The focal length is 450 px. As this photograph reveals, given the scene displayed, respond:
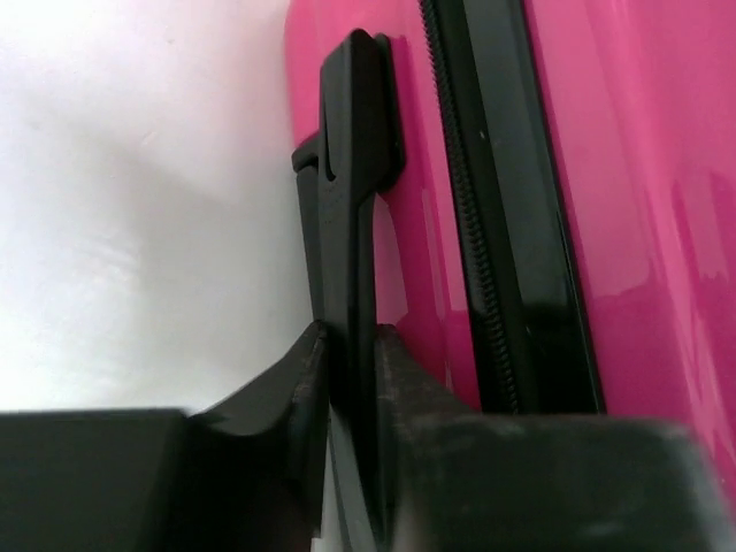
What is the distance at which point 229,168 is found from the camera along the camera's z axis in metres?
0.185

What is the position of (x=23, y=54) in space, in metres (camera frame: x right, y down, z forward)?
(-0.113, -0.074, 0.145)

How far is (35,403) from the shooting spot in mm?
137

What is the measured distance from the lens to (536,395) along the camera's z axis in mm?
106

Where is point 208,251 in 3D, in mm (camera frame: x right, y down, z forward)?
(-64, -12, 176)

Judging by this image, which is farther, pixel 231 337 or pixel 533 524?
pixel 231 337

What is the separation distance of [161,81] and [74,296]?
8.7 centimetres

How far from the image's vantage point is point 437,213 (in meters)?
0.125

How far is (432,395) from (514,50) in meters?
0.085

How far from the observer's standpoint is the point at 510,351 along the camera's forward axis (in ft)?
0.354

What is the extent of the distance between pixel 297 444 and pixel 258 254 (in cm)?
12.9

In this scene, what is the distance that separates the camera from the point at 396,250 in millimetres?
140

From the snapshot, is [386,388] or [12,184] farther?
[12,184]

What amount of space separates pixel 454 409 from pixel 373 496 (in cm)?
5.5

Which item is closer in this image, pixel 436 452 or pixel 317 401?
pixel 436 452

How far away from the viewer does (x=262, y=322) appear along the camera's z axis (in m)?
0.187

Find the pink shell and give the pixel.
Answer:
(643,230)

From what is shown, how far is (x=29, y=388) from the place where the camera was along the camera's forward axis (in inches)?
5.37
